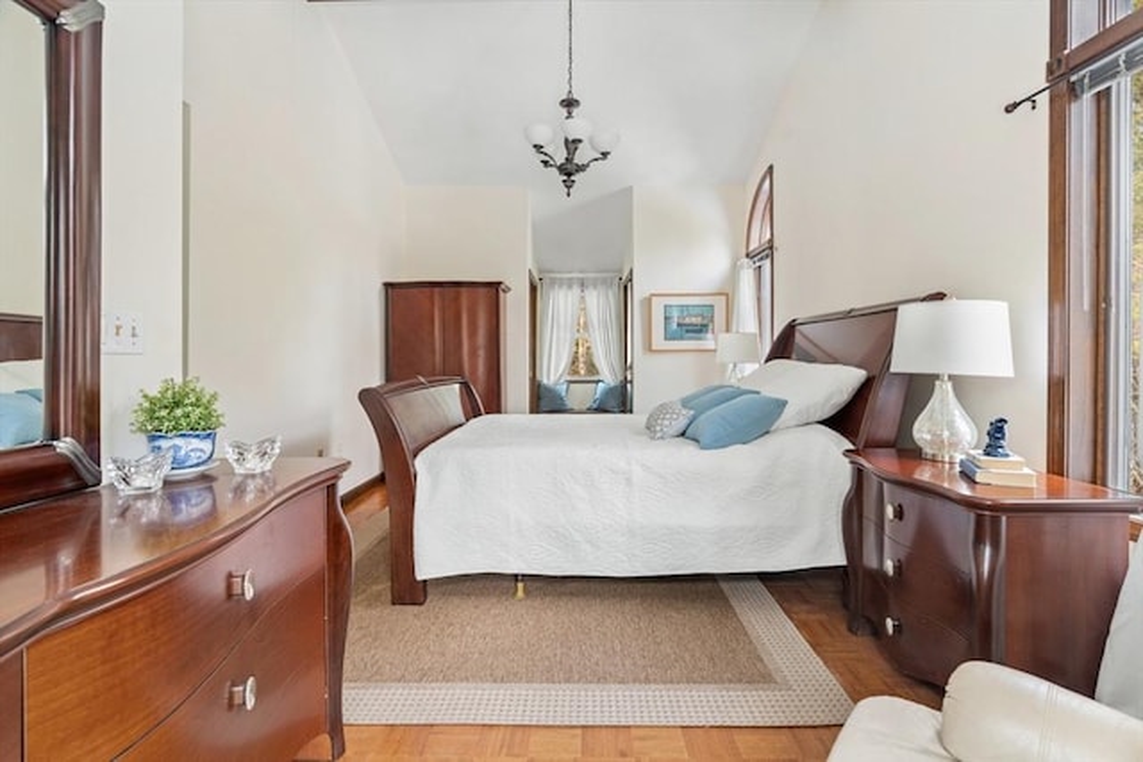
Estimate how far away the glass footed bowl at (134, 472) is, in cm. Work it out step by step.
Edges: (106, 476), (171, 468)
Real size ≈ 12.5 cm
Size in pixels = √((171 - 106)² + (476 - 468)²) = 65 px
Focal length ≈ 560 px
Distance = focal length × real size / size in pixels = 560 × 12.5 / 65 = 107.7 cm
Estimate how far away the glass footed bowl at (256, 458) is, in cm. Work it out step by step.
Edges: (225, 454), (281, 448)
Real size ≈ 13.0 cm
Size in pixels = √((281 - 225)² + (454 - 448)²) = 56 px
Distance = focal length × real size / size in pixels = 560 × 13.0 / 56 = 130.0 cm
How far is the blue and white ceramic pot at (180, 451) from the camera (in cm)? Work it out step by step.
Edges: (148, 451), (215, 448)
Real size ≈ 14.9 cm
Size in pixels = √((215 - 148)² + (451 - 448)²) = 67 px
Distance = focal length × real size / size in pixels = 560 × 14.9 / 67 = 124.5 cm
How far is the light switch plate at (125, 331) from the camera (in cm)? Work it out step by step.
Edges: (121, 313), (121, 355)
Real size ≈ 9.8 cm
Size in pixels = 355 - 313 = 42 px
Distance = focal length × real size / size in pixels = 560 × 9.8 / 42 = 130.7 cm
